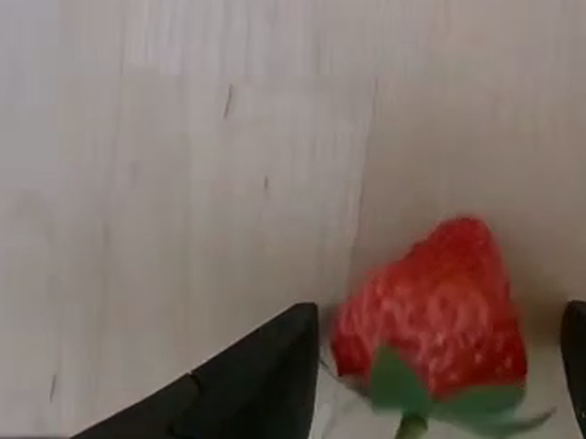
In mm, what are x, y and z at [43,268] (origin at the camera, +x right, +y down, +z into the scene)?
(-43, 9, 108)

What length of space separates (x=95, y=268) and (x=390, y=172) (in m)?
0.054

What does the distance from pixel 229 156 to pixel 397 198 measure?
30 millimetres

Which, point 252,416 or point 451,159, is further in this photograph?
point 451,159

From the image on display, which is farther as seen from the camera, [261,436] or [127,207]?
[127,207]

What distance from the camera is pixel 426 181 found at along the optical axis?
0.098 metres

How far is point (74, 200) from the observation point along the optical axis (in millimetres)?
107

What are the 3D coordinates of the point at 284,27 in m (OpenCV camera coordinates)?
(-0.001, -0.033, 0.100)

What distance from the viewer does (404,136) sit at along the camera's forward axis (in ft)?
0.321

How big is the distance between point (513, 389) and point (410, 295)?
22mm

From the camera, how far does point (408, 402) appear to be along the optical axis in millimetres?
88

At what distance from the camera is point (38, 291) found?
0.355ft

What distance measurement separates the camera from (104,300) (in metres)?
0.107

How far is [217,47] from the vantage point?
0.102m

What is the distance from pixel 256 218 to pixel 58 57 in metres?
0.044

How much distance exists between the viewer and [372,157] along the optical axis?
99 millimetres
